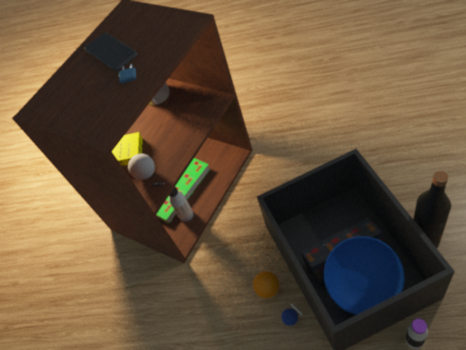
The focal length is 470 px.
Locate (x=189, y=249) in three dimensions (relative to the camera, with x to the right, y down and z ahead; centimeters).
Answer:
(-12.7, 21.9, 137.6)

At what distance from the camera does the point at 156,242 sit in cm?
132.9

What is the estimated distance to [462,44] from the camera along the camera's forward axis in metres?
1.624

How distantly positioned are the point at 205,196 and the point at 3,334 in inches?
27.99

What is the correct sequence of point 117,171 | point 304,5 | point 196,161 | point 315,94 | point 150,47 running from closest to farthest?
point 117,171 < point 150,47 < point 196,161 < point 315,94 < point 304,5

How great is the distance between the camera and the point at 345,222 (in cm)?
133.1

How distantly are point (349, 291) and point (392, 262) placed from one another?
0.129m

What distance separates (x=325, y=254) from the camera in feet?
3.945

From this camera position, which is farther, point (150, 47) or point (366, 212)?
point (366, 212)

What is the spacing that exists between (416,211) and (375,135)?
40.8 centimetres

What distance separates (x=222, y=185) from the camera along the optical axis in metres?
1.482

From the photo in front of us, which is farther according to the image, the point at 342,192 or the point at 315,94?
the point at 315,94

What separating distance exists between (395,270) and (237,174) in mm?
575

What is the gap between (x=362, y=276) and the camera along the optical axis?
118.2cm

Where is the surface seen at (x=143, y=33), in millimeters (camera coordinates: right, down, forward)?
(-217, -342, 1140)

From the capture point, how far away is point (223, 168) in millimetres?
1520

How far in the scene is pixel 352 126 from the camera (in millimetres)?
1522
